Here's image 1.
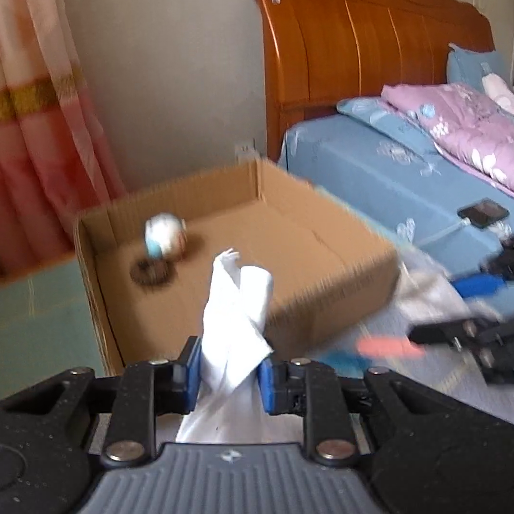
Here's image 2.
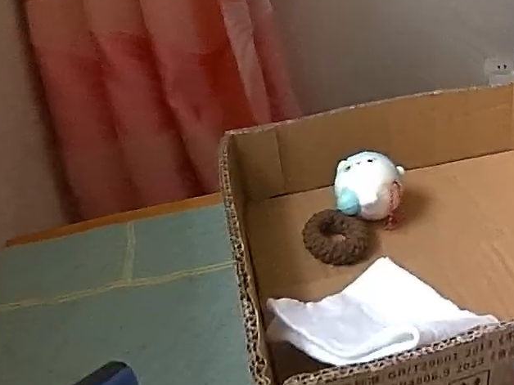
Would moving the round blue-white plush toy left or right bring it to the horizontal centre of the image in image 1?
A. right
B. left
A. right
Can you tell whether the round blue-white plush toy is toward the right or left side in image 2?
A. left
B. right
B. right
